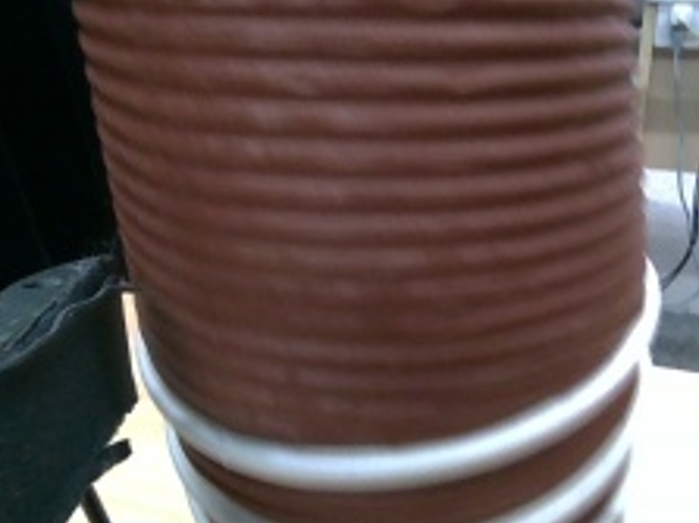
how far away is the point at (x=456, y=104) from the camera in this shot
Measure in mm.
Roughly 72 millimeters
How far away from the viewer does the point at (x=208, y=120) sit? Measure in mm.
Roughly 75 millimeters
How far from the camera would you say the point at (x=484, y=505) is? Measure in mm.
Roughly 90 millimeters
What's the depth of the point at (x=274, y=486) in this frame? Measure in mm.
Roughly 91 millimeters
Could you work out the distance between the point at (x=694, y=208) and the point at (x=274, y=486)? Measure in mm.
Roughly 1504 millimeters
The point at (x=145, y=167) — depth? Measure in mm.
Roughly 84 millimeters
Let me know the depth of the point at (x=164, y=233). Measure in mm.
Roughly 86 millimeters
